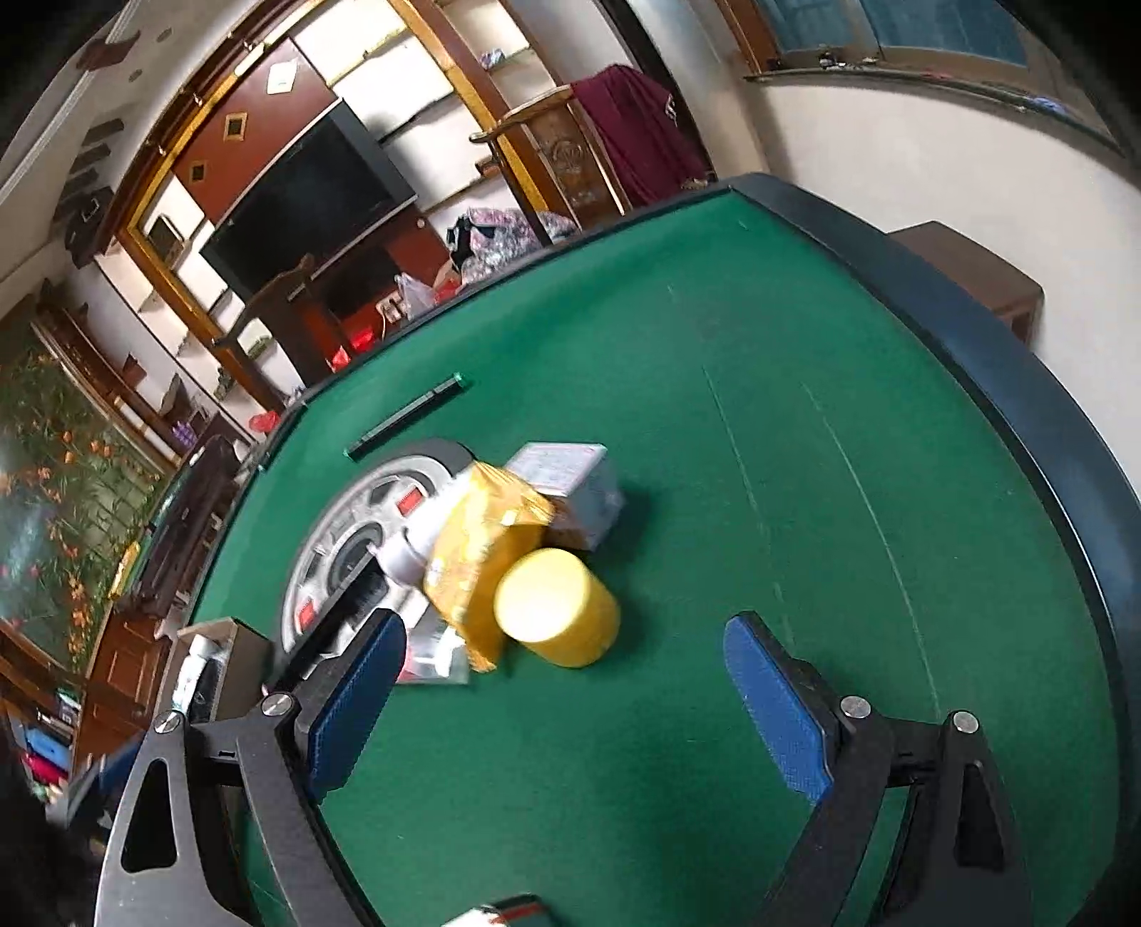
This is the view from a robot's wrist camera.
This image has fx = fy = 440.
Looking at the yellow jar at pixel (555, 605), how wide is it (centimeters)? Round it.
5

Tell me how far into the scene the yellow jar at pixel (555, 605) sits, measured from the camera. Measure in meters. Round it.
0.16

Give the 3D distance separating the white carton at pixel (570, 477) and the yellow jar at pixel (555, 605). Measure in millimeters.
54

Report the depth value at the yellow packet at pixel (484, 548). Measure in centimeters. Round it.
18

